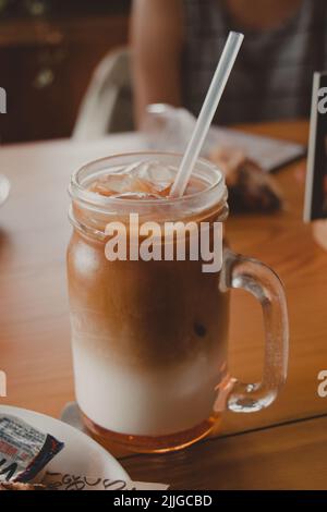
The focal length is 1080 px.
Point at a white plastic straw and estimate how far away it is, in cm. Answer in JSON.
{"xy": [207, 112], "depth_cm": 50.8}
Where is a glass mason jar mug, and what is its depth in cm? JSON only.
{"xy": [161, 316], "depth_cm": 50.3}
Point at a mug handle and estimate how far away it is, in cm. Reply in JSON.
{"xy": [274, 331], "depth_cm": 53.1}
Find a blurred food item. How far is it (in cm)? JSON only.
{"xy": [246, 182], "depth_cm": 79.8}
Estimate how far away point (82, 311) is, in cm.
51.9
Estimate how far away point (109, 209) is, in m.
0.497
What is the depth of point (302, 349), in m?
0.617
